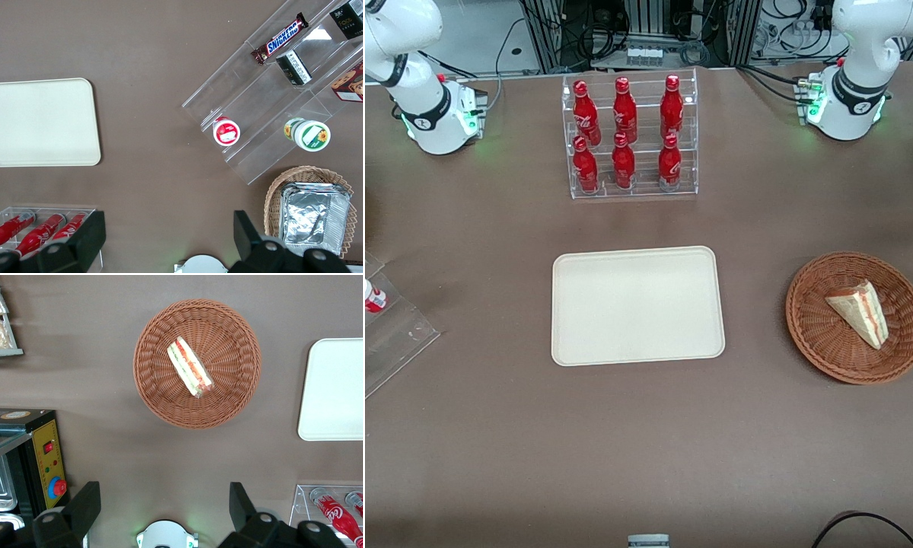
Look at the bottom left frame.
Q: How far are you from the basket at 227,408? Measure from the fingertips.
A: The gap between the jaw tips and the basket at 227,408 is about 412mm.
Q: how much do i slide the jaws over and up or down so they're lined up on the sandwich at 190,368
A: To center the sandwich at 190,368 on the tool axis, the gripper moves 29mm right and 98mm up.
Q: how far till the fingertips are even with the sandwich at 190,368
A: Measured along the approach axis, the fingertips are short of the sandwich at 190,368 by 321mm.
